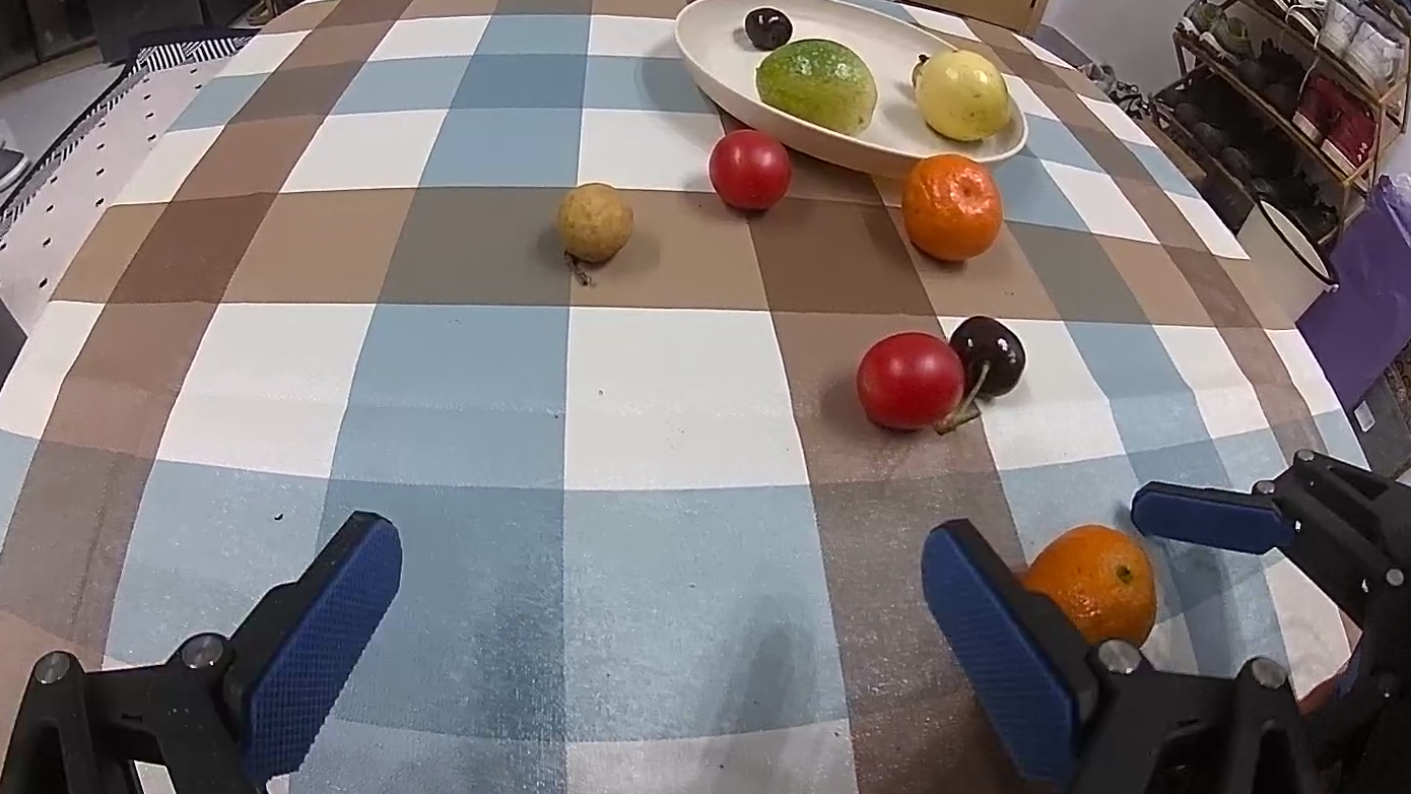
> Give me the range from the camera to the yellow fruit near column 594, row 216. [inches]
8 in
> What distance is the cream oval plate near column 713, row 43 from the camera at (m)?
0.33 m
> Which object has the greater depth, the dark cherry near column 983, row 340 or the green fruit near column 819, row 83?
the green fruit
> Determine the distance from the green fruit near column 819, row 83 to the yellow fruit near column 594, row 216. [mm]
115 mm
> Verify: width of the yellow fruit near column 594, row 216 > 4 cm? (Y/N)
N
